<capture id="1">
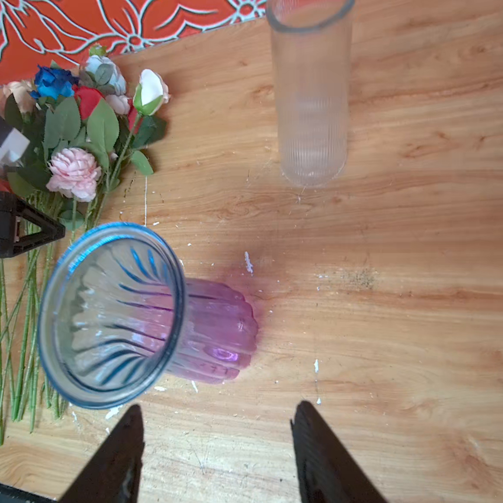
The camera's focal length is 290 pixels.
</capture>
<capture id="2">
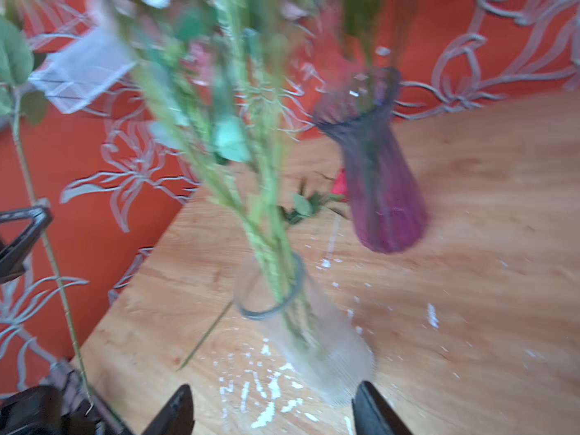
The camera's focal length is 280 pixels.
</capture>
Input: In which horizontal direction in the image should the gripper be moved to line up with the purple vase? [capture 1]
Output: left
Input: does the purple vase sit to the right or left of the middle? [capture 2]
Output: right
